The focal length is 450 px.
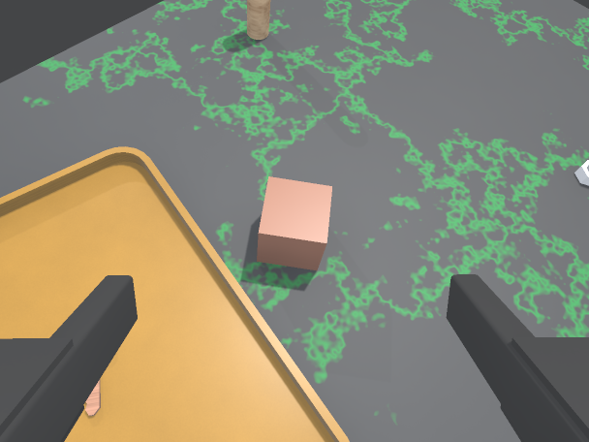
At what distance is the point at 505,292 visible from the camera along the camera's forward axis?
283 millimetres

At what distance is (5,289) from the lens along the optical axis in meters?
0.251

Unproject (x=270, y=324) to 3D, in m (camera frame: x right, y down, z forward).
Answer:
(-0.014, 0.059, 0.259)

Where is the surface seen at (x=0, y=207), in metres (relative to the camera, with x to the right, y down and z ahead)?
(-0.174, -0.008, 0.267)

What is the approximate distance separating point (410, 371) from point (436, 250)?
0.081m

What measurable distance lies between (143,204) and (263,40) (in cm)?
17.8

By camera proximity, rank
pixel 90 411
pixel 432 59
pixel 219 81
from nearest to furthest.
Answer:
pixel 90 411 → pixel 219 81 → pixel 432 59

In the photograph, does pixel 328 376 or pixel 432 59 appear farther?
pixel 432 59

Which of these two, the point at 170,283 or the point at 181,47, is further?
the point at 181,47

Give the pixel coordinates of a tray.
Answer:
(183,331)

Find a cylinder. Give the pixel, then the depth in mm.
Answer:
[258, 14], 351 mm

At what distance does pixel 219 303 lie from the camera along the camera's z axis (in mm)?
259

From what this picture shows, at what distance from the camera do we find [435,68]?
0.377 metres

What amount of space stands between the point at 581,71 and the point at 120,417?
436 mm

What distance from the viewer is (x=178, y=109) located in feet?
1.082

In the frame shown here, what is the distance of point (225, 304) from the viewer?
0.849ft

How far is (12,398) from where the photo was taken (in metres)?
0.086

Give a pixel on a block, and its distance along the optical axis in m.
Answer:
(294, 223), 0.250 m

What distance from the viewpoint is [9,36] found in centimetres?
164.0

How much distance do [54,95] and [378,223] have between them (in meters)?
0.246
